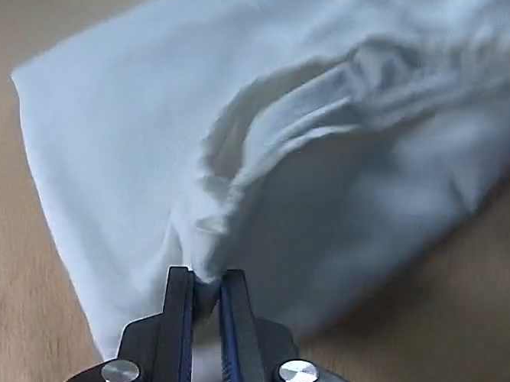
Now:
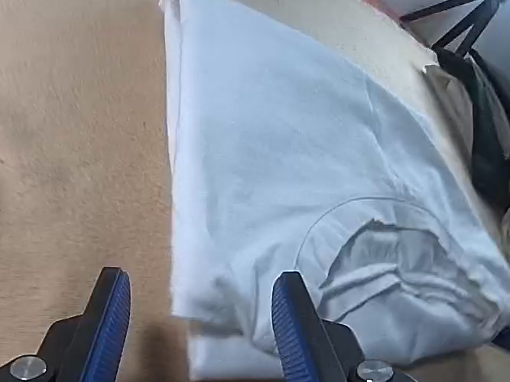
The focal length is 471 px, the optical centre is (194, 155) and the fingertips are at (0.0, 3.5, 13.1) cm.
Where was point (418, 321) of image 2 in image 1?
[440, 163]
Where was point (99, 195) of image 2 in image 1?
[34, 296]
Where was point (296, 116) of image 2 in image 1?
[164, 81]
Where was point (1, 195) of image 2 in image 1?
out of view
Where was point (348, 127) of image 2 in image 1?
[235, 40]
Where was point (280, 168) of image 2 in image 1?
[169, 141]
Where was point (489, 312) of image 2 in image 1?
out of view
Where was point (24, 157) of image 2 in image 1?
out of view
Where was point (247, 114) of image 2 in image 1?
[107, 128]
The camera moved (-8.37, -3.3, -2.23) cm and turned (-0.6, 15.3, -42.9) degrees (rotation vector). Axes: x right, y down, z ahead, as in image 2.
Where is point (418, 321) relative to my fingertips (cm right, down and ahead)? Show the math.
Same point in image 1: (440, 163)
Lens distortion: too large to triangulate
Estimated depth ≈ 20.3 cm
Right of the camera ≈ 11.0 cm
Down from the camera ≈ 8.2 cm
Offset = (right, down, depth) - fingertips = (11.0, 8.2, 20.3) - (0.0, 3.5, 13.1) = (11.0, 4.7, 7.2) cm
Between the fingers? no
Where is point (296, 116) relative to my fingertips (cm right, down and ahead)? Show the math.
Same point in image 1: (164, 81)
Lens distortion: small
Corrected for the turn = (164, 81) rotated by (0.6, -15.3, 42.9) degrees = (109, 27)
Disparity in x = 109 - 296 = -187 px
Pixels from centre = 109 - 194 = -85 px
Depth = (focal length × move right - pixels from centre × move ahead) / disparity = (471 × (-8.37) - (-85) × (-2.23)) / (-187) = (-3942.27 - 189.55) / (-187) = -4131.82 / (-187) = 22.1 cm
Right of the camera = (x - centre x) × depth / focal length = (296 - 194) × 22.1 / 471 = 4.8 cm
Down from the camera = (y - centre y) × depth / focal length = (116 - 155) × 22.1 / 471 = -1.8 cm
Offset = (right, down, depth) - fingertips = (4.8, -1.8, 22.1) - (0.0, 3.5, 13.1) = (4.8, -5.3, 9.0) cm
Between the fingers? no
